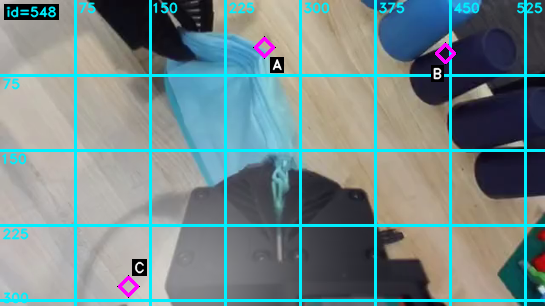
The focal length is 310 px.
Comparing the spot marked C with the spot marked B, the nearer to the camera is the spot marked C.
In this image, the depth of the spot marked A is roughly 380 mm.
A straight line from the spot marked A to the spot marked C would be 301 mm long.
